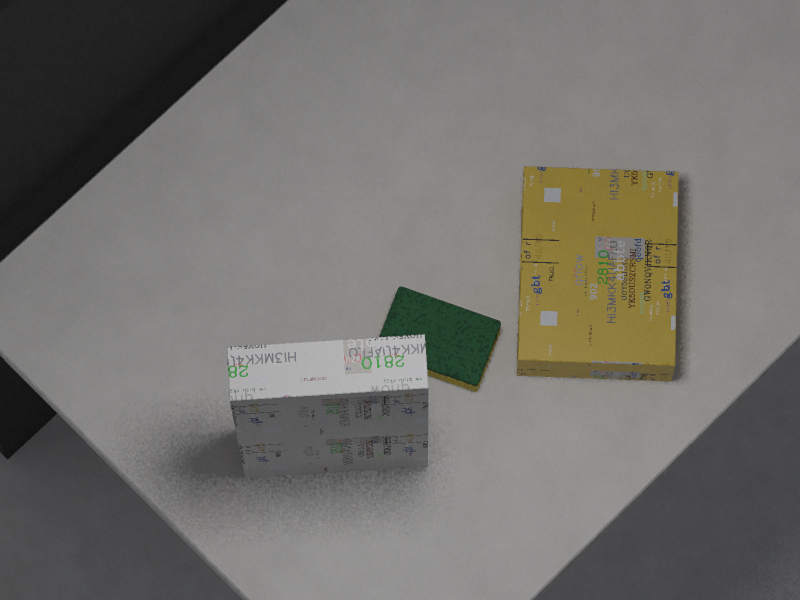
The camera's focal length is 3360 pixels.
Is the camera more than 8 meters away from the box near 598,274? Reply YES or NO. NO
Please estimate how far the sponge near 446,336 lies from the spot at pixel 626,377. (Unit: m) Roughly is fine. Just the number. 0.2
Please compute the straight-line distance between the spot at pixel 427,346 and the box near 598,274. (Unit: m) Roughly is fine. Just the number. 0.2
Could you estimate how far the spot at pixel 529,252 is from the camera (m)? Roughly is fine. Just the number. 3.5
Estimate, in the real 3D scene, the distance from the spot at pixel 529,252 to the spot at pixel 153,145. (Unit: m) Roughly is fine. Just the number. 0.4
So is the sponge near 446,336 further from the camera than 2 meters, would you say? Reply YES or NO. YES
